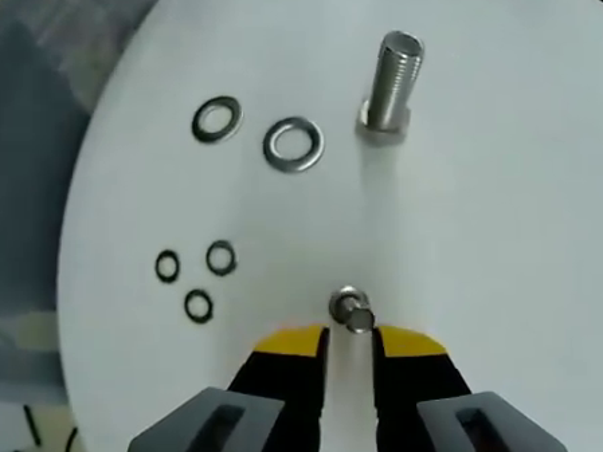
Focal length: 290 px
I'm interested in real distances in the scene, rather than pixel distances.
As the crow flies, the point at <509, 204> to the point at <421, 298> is 8.1 cm.
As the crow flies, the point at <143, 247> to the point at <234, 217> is 6.4 cm.
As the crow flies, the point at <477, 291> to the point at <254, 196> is 13.3 cm.
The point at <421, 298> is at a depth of 13.3 cm.
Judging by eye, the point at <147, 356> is 14.1 cm from the camera.
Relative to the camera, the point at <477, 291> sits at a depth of 13.0 cm.
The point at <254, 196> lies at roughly 15.5 cm from the camera.
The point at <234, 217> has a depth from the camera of 15.3 cm.
